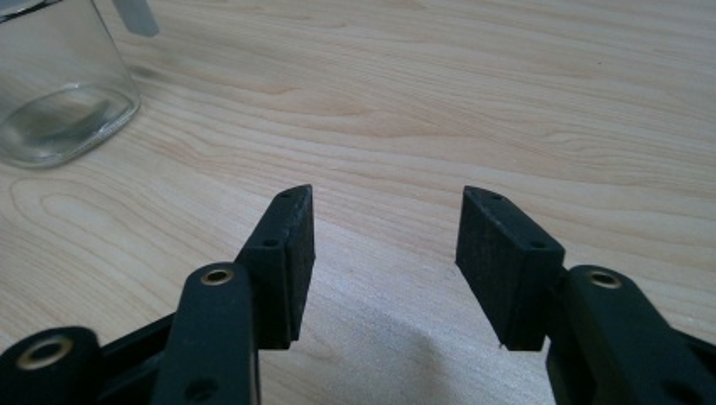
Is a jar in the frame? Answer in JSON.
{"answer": true}

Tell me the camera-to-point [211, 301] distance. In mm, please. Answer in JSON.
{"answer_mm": 61}

